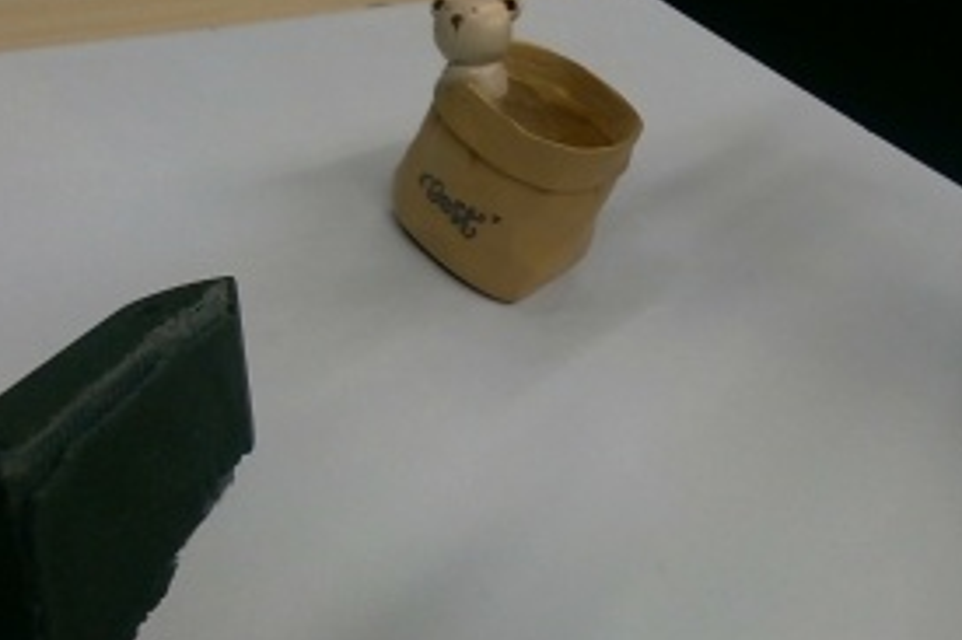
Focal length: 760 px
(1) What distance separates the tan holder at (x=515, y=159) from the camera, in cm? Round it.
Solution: Approximately 26cm.
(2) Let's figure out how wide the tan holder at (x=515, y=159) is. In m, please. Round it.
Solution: Approximately 0.07m.
